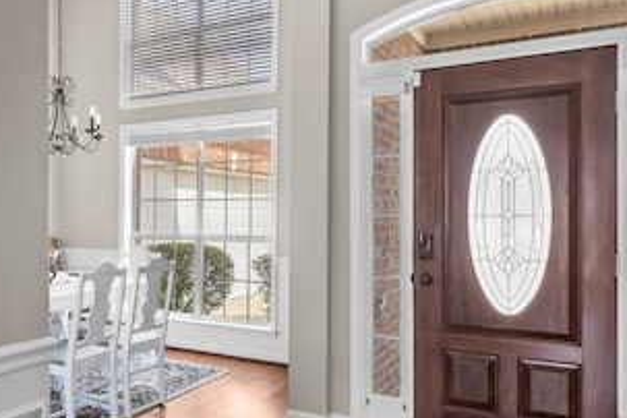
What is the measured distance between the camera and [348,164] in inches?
153

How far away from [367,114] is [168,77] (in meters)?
2.92

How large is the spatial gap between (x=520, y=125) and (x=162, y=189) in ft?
12.1

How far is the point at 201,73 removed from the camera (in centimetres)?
595

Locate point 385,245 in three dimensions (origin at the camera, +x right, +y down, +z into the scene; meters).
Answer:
(0.40, 0.22, 3.84)

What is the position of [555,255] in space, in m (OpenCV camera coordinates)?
(1.19, 0.24, 3.47)

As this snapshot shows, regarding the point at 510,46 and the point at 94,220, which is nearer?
the point at 510,46

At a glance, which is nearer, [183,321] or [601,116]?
[601,116]

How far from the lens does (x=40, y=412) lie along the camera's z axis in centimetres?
169

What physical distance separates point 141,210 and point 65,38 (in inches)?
83.5

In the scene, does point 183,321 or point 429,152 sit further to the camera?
point 183,321

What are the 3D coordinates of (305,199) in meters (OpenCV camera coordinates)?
(-0.07, -0.05, 3.95)

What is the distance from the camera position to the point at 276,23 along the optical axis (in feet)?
18.5

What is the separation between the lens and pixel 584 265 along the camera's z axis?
339cm

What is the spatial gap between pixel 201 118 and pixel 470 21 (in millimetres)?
2864

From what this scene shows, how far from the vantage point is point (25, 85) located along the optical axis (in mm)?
1687

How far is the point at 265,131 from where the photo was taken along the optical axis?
570cm

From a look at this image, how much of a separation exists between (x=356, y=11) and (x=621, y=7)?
1330mm

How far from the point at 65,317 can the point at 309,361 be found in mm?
1558

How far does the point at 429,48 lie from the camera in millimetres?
3803

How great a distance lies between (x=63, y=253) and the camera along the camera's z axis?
6.36 meters
